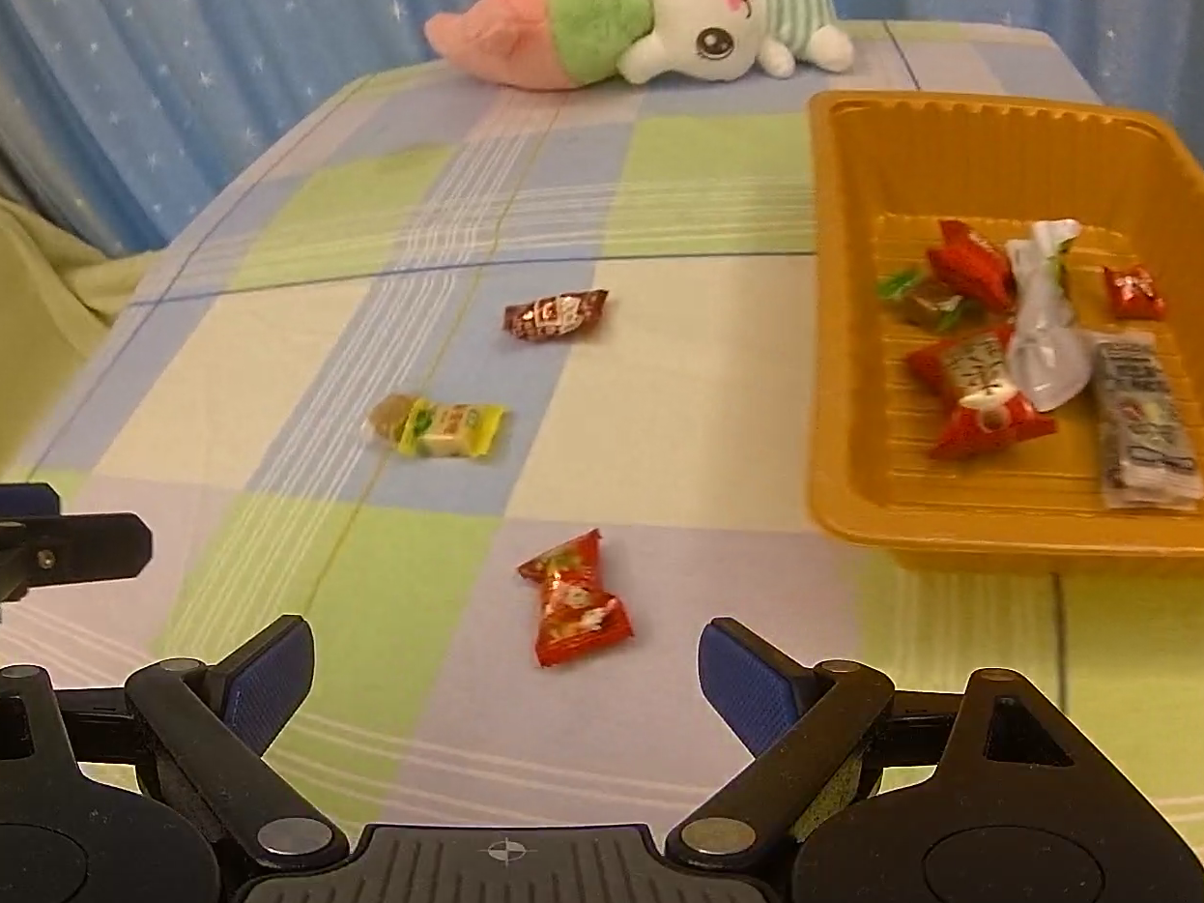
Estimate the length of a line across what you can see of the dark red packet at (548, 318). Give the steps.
Physical size ≈ 5.1 cm
Endpoints: (502, 326), (603, 309)
Apparent size = √((603 − 502)² + (326 − 309)²) = 102 px
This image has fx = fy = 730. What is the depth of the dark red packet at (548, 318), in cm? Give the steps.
Distance = focal length × physical size / apparent size = 730 × 5.1 / 102 = 36.5 cm
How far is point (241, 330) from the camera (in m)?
0.468
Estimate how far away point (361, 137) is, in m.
0.641
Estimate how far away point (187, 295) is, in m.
0.535
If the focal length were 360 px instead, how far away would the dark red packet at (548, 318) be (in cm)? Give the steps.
Distance = focal length × physical size / apparent size = 360 × 5.1 / 102 = 18.0 cm
